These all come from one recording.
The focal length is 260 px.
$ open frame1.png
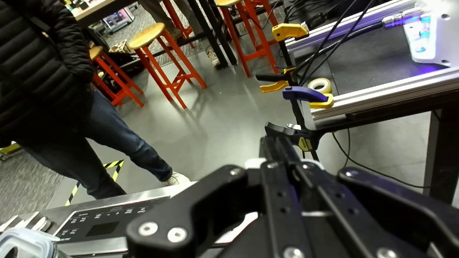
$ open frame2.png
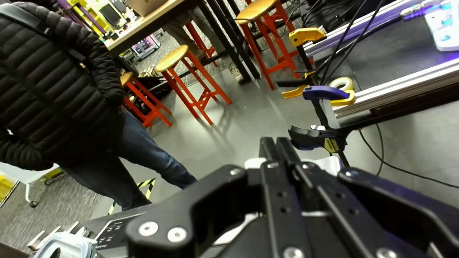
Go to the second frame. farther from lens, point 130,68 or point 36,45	Point 130,68.
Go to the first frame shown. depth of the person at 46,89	986 mm.
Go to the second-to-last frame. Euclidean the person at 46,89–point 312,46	952 mm.
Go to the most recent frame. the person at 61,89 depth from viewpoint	1021 mm.
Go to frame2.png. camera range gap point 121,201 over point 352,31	842 mm.
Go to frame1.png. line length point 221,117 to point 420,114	1351 mm.
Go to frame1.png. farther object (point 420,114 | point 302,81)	Point 420,114.
